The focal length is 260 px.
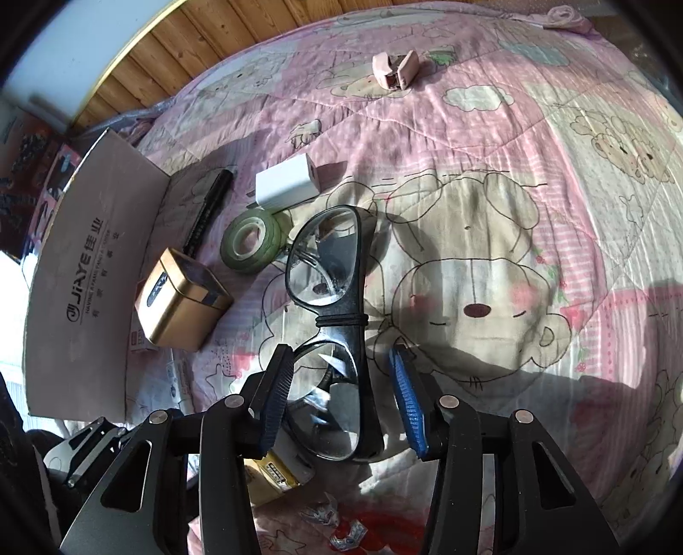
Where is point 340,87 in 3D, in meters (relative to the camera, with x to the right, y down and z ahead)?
(0.002, -0.203, 0.219)

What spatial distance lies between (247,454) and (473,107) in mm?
259

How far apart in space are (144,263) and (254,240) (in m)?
0.169

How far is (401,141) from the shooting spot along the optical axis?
170 mm

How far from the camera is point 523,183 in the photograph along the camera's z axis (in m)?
0.130

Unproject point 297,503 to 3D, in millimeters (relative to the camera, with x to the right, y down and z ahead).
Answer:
(-24, 132, 115)

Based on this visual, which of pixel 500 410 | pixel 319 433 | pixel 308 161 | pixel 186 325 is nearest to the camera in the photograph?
pixel 500 410

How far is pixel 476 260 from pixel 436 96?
0.158 metres

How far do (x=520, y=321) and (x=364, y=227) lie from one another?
0.333 feet

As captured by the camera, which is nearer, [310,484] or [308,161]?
[310,484]

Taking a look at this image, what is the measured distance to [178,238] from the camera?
0.732ft

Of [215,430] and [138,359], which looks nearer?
[215,430]

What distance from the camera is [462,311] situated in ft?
0.405

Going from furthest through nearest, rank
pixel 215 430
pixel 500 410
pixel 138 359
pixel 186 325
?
pixel 138 359
pixel 186 325
pixel 500 410
pixel 215 430

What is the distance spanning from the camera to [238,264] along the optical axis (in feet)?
0.574

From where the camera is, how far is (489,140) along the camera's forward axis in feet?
0.482

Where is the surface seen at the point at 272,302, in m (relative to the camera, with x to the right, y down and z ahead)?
(-0.041, 0.012, 0.161)

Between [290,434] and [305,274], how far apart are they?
97 mm

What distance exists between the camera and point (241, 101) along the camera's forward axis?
284mm

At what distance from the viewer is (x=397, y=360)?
10.6 centimetres

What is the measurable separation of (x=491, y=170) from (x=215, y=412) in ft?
0.636

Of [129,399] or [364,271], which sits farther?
[129,399]

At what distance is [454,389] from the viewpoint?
113 millimetres
